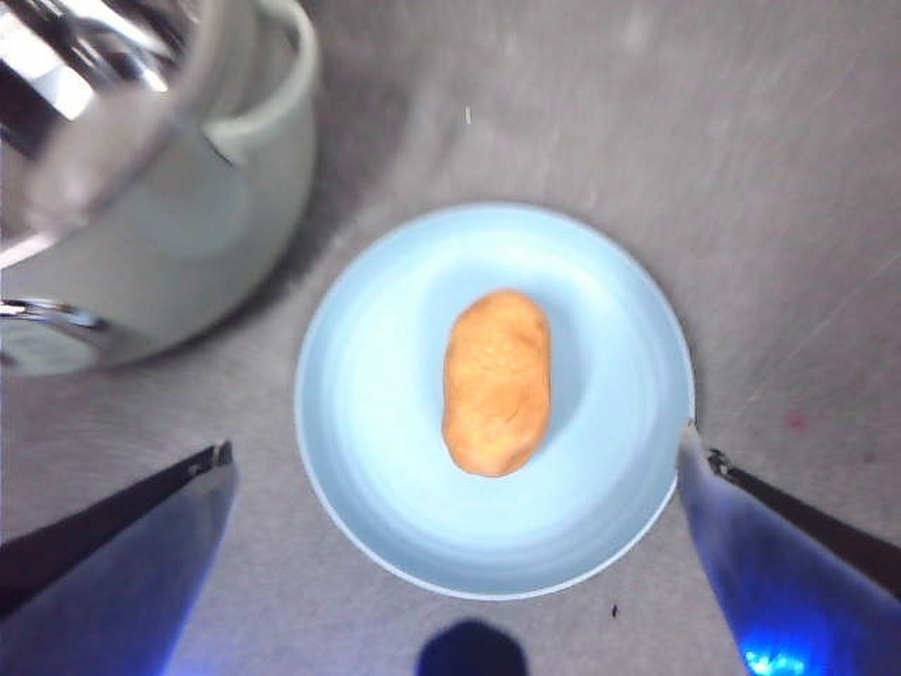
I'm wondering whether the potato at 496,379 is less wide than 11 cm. yes
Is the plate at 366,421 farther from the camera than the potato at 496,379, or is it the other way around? the plate
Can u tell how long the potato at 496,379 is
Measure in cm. ~8.9 cm
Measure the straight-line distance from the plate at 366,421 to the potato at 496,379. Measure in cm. ~8.9 cm
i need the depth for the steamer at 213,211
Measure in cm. ~28.4 cm
